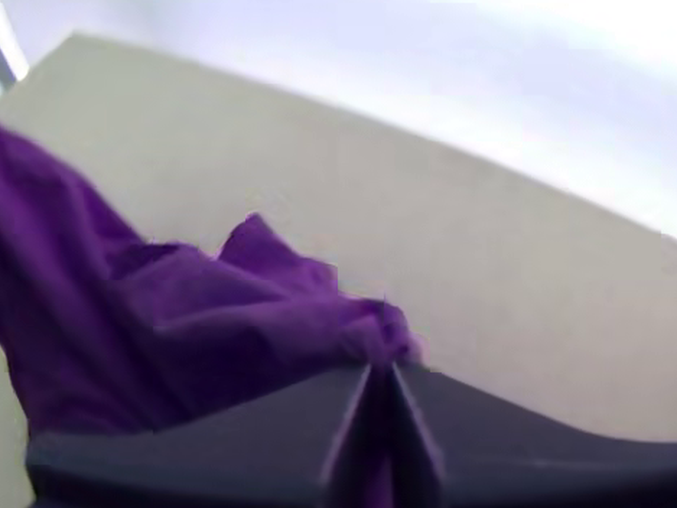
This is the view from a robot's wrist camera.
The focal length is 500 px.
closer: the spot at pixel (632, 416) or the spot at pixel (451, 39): the spot at pixel (632, 416)
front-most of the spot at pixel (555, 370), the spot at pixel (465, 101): the spot at pixel (555, 370)
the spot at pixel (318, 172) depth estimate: 426 millimetres
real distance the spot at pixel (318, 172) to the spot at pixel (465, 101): 158 millimetres
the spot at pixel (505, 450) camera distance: 47 millimetres
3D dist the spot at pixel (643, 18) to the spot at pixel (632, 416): 299 millimetres
